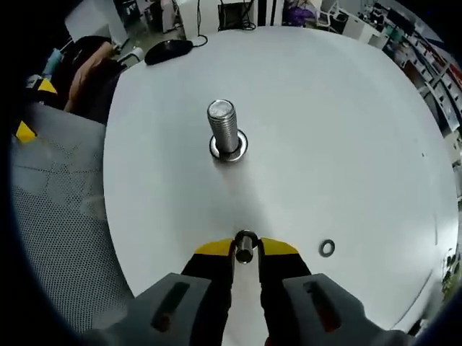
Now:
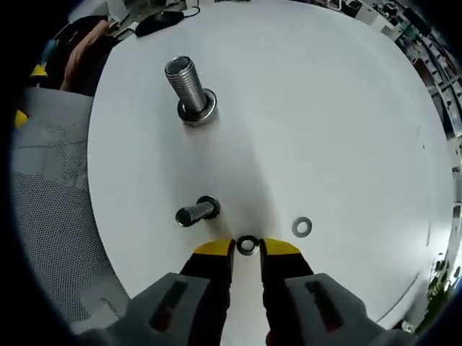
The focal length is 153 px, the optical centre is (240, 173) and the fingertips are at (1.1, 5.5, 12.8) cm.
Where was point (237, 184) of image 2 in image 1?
[267, 216]
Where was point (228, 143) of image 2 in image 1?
[258, 180]
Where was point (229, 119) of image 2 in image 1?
[257, 157]
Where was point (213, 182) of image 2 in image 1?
[243, 215]
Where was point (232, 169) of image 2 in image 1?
[262, 203]
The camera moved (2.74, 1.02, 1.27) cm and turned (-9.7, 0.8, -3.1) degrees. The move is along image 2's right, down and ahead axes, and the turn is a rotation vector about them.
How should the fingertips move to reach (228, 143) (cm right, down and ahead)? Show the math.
In image 1: (258, 180)
Lens distortion: small
Corrected for the turn = (258, 180) rotated by (9.7, -0.8, 3.1) degrees = (256, 155)
Shift in x = 256 - 228 = 28 px
Pixels from centre = 256 - 240 = 16 px
Depth = (focal length * move right - pixels from centre * move ahead) / shift = (153 * 2.74 - 16 * 1.27) / 28 = (419.22 - 20.32) / 28 = 398.9 / 28 = 14.2 cm
Right of the camera = (x - centre x) * depth / focal length = (228 - 240) * 14.2 / 153 = -1.1 cm
Down from the camera = (y - centre y) * depth / focal length = (143 - 173) * 14.2 / 153 = -2.8 cm
From the fingertips = (right, down, depth) - fingertips = (-1.1, -2.8, 14.2) - (1.1, 5.5, 12.8) = (-2.2, -8.3, 1.4) cm
Is that point where the fingertips would close? no
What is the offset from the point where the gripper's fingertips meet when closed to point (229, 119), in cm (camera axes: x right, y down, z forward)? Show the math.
In image 1: (257, 157)
Lens distortion: small
Corrected for the turn = (257, 157) rotated by (9.7, -0.8, 3.1) degrees = (257, 131)
Shift in x = 257 - 229 = 28 px
Pixels from centre = 257 - 240 = 17 px
Depth = (focal length * move right - pixels from centre * move ahead) / shift = (153 * 2.74 - 17 * 1.27) / 28 = (419.22 - 21.59) / 28 = 397.63 / 28 = 14.2 cm
Right of the camera: about -1.1 cm
Down from the camera: about -5.3 cm
From the fingertips = (right, down, depth) - fingertips = (-1.1, -5.3, 14.2) - (1.1, 5.5, 12.8) = (-2.2, -10.8, 1.4) cm
Is that point where the fingertips would close? no
